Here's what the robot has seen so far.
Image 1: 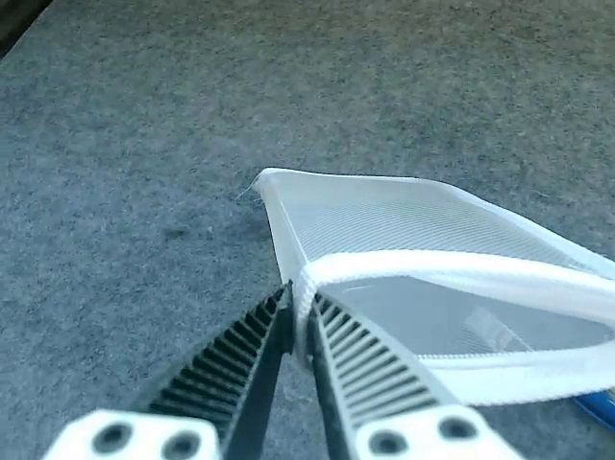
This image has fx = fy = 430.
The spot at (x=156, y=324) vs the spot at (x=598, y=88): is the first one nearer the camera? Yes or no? Yes
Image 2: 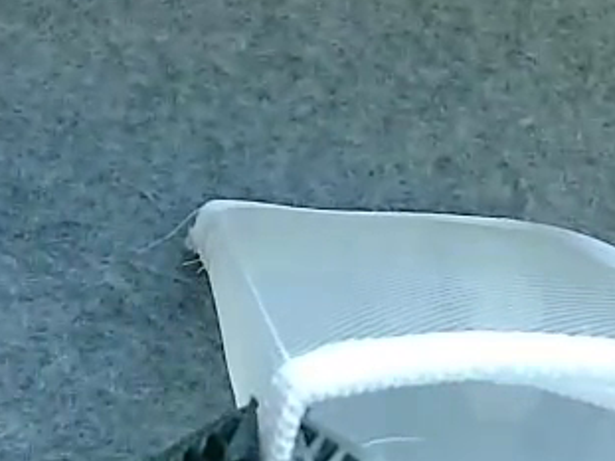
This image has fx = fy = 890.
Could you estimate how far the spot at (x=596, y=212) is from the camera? 33.8 cm
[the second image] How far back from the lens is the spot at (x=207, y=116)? 33.2 cm
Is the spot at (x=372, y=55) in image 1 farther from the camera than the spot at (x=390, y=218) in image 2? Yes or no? Yes
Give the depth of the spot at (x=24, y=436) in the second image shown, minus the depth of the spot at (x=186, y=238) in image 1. -4.6 cm
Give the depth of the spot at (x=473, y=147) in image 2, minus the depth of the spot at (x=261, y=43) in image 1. -7.1 cm
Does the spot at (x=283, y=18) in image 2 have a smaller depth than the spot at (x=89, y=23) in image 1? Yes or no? Yes
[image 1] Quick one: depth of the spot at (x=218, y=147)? 36.2 cm
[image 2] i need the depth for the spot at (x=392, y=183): 33.2 cm
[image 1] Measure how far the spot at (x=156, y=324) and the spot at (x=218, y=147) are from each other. 15.2 cm
